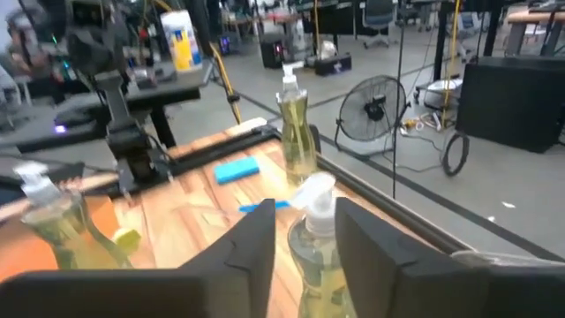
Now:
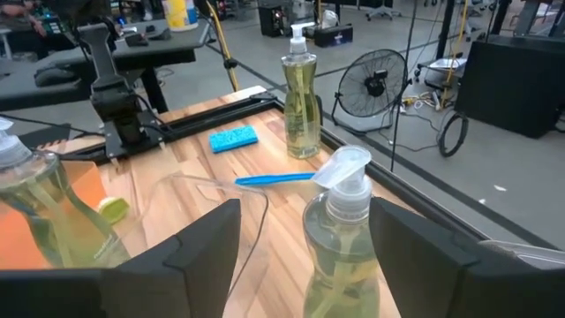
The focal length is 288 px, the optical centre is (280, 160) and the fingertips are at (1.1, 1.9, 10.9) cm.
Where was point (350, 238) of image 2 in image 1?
[328, 249]
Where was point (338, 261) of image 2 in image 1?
[323, 270]
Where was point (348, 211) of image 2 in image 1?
[323, 227]
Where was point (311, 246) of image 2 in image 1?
[297, 262]
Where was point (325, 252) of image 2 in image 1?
[309, 264]
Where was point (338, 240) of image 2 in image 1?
[320, 253]
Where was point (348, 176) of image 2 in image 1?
[319, 196]
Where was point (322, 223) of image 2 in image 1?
[303, 240]
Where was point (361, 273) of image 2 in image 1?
[341, 281]
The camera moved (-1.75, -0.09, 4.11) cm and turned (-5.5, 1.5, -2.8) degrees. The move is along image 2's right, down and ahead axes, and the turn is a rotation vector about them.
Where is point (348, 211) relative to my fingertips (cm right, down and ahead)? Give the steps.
Match in image 1: (323, 227)
Lens distortion: small
Without the rotation = (323, 227) rotated by (5.5, -1.5, 2.8) degrees = (312, 200)
Parallax in x = 312 − 348 = -36 px
Pixels from centre = 312 − 280 = 32 px
Depth = (focal length × move right − pixels from centre × move ahead) / parallax = (288 × (-1.75) − 32 × 4.11) / (-36) = (-504 − 131.52) / (-36) = -635.52 / (-36) = 17.7 cm
Right of the camera = (x − centre x) × depth / focal length = (348 − 280) × 17.7 / 288 = 4.2 cm
Down from the camera = (y − centre y) × depth / focal length = (211 − 160) × 17.7 / 288 = 3.1 cm
From the fingertips = (right, down, depth) − fingertips = (4.2, 3.1, 17.7) − (1.1, 1.9, 10.9) = (3.1, 1.2, 6.8) cm
Between the fingers? no
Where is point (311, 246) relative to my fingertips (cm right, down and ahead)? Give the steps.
Match in image 1: (297, 262)
Lens distortion: small
Without the rotation = (297, 262) rotated by (5.5, -1.5, 2.8) degrees = (285, 232)
Parallax in x = 285 − 311 = -26 px
Pixels from centre = 285 − 280 = 5 px
Depth = (focal length × move right − pixels from centre × move ahead) / parallax = (288 × (-1.75) − 5 × 4.11) / (-26) = (-504 − 20.55) / (-26) = -524.55 / (-26) = 20.2 cm
Right of the camera = (x − centre x) × depth / focal length = (311 − 280) × 20.2 / 288 = 2.2 cm
Down from the camera = (y − centre y) × depth / focal length = (246 − 160) × 20.2 / 288 = 6.0 cm
From the fingertips = (right, down, depth) − fingertips = (2.2, 6.0, 20.2) − (1.1, 1.9, 10.9) = (1.1, 4.1, 9.3) cm
Between the fingers? no
